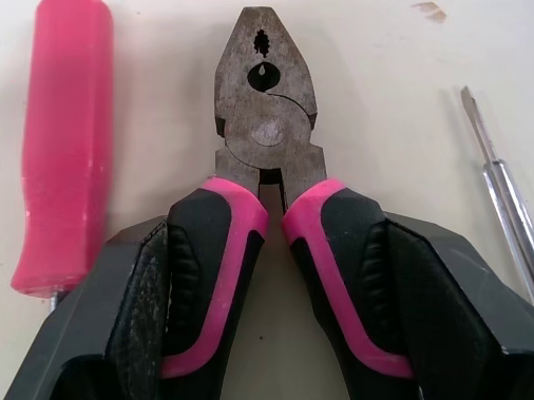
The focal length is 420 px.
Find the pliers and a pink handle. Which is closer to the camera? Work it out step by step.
Pliers: at (109, 373), depth ≈ 5.7 cm
Pink handle: at (69, 115), depth ≈ 10.1 cm
Comparison: 5.7 < 10.1
Closer: pliers
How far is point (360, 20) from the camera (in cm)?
13.2
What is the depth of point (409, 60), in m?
0.125
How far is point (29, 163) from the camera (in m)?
0.096
